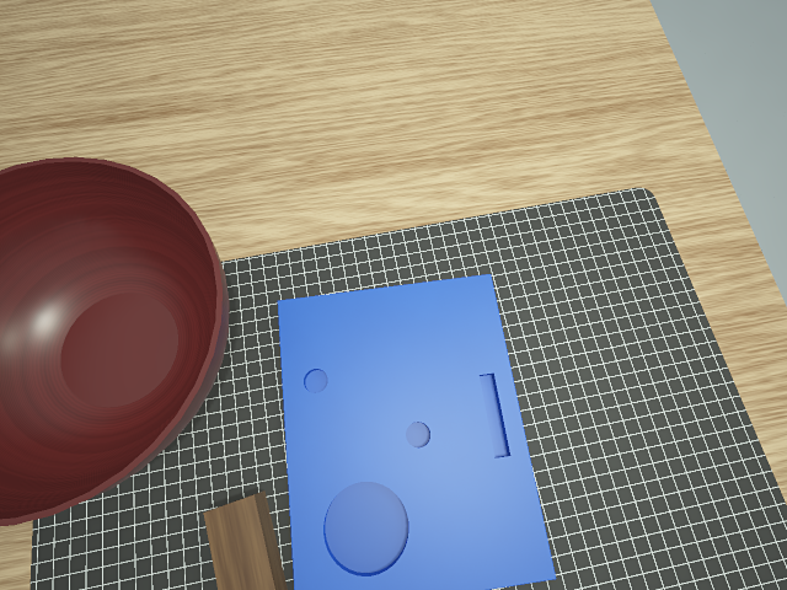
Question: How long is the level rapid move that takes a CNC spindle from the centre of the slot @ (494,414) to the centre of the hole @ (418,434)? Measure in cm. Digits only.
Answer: 5.1

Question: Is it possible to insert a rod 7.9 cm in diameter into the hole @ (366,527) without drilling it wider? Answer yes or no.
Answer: no

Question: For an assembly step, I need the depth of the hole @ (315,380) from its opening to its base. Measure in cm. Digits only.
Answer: 0.7

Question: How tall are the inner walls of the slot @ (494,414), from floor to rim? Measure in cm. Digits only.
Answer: 0.8

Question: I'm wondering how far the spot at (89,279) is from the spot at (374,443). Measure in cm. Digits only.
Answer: 22.9

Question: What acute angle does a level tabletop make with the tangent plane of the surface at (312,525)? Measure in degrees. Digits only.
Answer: 0

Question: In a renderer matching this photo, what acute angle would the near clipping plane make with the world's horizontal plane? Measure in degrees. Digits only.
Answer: 18

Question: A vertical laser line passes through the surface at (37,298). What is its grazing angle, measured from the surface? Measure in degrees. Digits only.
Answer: 49

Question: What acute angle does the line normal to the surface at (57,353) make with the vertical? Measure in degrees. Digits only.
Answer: 15

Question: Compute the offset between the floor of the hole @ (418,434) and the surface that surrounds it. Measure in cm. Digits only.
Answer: 0.7

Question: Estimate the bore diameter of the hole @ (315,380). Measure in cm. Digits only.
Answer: 1.6

